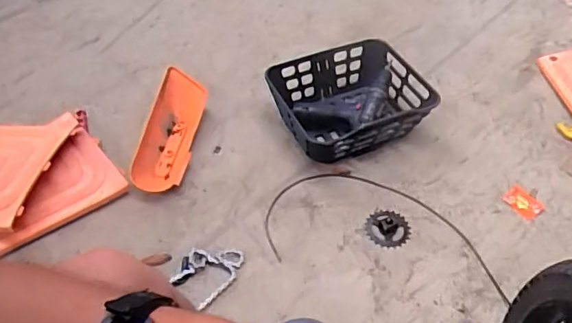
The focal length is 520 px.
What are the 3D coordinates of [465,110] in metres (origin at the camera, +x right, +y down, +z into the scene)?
(0.434, -0.122, 1.265)

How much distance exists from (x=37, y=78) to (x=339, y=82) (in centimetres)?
75.9

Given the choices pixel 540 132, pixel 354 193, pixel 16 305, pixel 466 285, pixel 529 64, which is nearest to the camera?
pixel 16 305

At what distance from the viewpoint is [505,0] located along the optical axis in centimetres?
158.6

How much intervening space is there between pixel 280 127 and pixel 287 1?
1.820 feet

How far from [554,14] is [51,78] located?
140.9 cm

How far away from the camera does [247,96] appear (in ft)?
4.21

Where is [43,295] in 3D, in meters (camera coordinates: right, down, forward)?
(-0.173, 0.096, 0.372)

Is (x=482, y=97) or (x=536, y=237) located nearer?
(x=536, y=237)

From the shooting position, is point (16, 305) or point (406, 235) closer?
point (16, 305)

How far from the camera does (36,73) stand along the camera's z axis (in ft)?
4.37

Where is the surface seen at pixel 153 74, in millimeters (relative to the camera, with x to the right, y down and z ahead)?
(-334, -219, 1315)

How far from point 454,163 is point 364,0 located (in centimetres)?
66.6

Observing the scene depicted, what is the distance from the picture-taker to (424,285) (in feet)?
3.10

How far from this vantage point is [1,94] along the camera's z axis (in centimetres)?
128.1

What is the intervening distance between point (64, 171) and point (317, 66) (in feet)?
1.98

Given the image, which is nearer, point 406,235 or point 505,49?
point 406,235

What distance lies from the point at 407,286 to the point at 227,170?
444mm

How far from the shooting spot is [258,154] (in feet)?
3.80

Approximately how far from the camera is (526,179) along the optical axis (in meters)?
1.13

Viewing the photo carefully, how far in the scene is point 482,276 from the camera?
96.7cm

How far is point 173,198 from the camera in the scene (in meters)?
1.08

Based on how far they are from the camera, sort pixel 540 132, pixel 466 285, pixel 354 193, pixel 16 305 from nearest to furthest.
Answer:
pixel 16 305 < pixel 466 285 < pixel 354 193 < pixel 540 132
